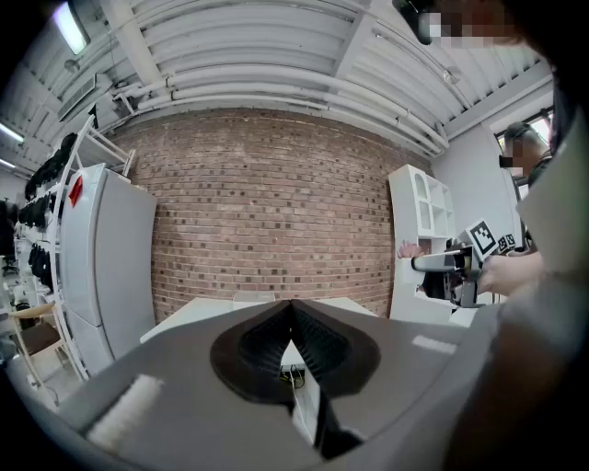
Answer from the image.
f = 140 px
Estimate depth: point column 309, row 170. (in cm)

116.5

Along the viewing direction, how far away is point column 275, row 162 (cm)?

111.5

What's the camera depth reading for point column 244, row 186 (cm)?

104.6

